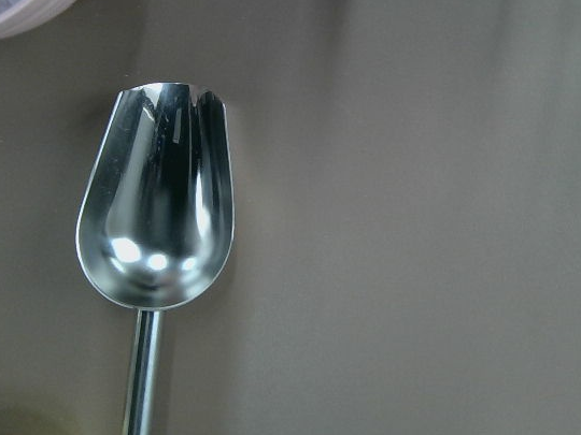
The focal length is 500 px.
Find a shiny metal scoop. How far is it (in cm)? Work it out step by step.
Location: (156, 200)
Endpoints: (76, 237), (216, 278)
Size in pixels = √((216 - 76)² + (278 - 237)²) = 146 px
Actual size ≈ 9.1 cm
Distance from the camera = focal length · actual size / size in pixels = 500 · 9.1 / 146 = 31.2 cm
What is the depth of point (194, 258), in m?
0.316
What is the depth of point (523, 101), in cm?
33.8
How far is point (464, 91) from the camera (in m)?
0.338
